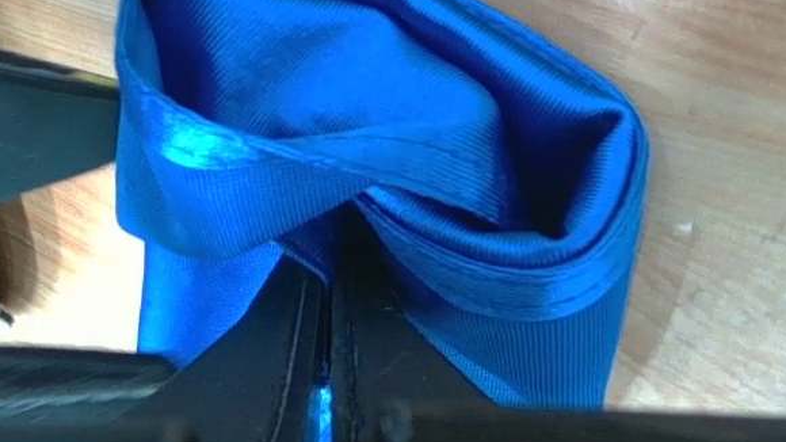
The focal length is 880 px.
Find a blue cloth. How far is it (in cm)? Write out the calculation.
Location: (332, 88)
Opposite edges: (121, 119), (644, 186)
Apparent size = √((644 − 121)² + (186 − 119)²) = 527 px
True size ≈ 6.9 cm
Depth = focal length × true size / apparent size = 880 × 6.9 / 527 = 11.5 cm
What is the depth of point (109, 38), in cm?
17.2
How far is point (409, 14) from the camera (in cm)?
11.6
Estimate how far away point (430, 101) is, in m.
0.110
